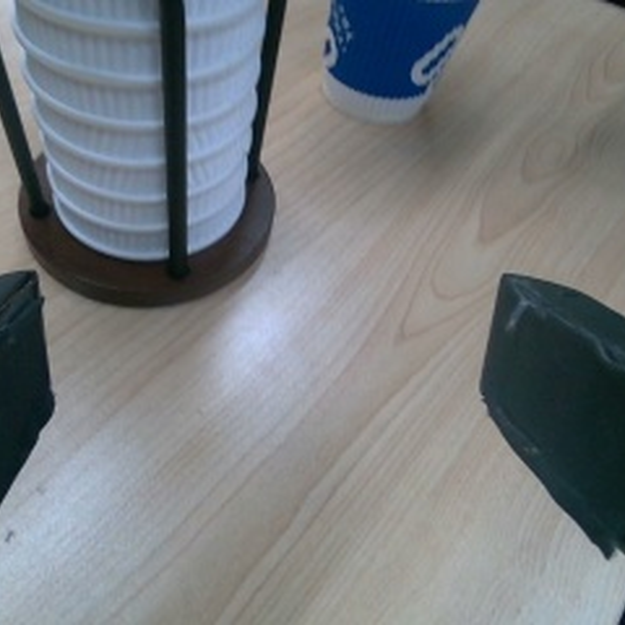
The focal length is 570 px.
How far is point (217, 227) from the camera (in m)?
0.220
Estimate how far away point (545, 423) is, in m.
0.086
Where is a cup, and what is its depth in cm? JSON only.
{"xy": [391, 45], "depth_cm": 26.2}
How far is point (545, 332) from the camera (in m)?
0.085
